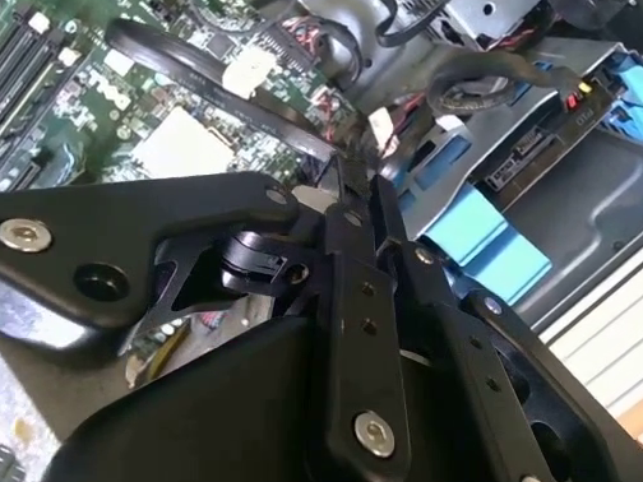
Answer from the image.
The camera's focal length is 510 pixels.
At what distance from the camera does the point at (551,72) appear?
The camera is 175 millimetres from the point at (551,72).
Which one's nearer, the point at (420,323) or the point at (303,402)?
The point at (303,402) sits closer.
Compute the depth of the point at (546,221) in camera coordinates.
Roughly 250 millimetres from the viewpoint.
